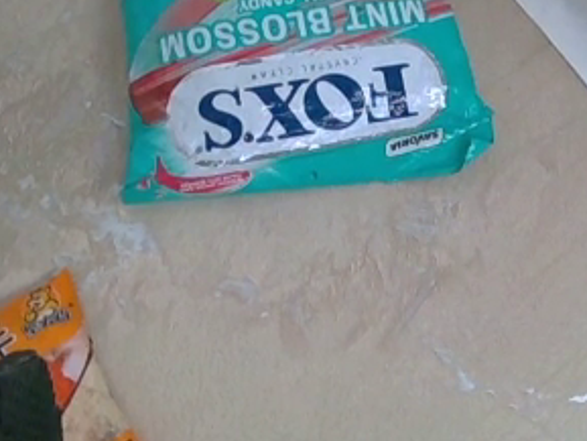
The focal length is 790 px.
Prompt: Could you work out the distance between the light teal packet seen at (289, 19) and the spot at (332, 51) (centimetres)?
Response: 1.9 cm.

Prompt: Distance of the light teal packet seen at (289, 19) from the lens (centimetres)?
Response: 27.2 cm.

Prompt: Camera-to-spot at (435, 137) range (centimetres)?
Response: 28.1 cm.

